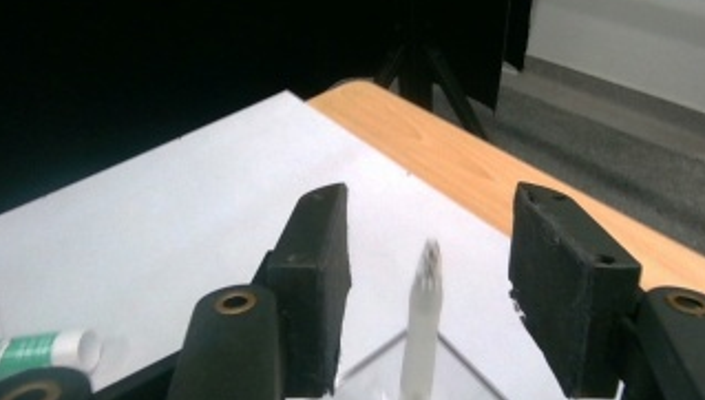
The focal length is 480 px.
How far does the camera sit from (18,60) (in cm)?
72.6

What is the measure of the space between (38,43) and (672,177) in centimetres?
142.9

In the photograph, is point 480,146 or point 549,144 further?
point 549,144

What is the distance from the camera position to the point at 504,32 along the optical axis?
1221 mm

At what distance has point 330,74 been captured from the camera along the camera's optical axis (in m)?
1.218

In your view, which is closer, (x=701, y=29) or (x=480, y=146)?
(x=480, y=146)

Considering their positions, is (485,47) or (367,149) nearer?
(367,149)

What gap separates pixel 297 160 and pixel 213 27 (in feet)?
2.037

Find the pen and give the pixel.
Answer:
(421,341)

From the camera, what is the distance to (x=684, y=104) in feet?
4.359

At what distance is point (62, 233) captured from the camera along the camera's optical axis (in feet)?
1.275

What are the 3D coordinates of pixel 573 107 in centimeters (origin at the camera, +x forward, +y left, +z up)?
(151.9, -72.5, 30.5)

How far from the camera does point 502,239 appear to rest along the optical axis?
0.332 metres

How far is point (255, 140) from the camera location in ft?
1.490

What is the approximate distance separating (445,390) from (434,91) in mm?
1529

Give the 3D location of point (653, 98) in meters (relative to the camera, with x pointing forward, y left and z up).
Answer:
(1.383, -0.912, 0.309)

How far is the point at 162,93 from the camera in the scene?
90.6 cm

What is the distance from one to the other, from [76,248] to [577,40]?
1.558m
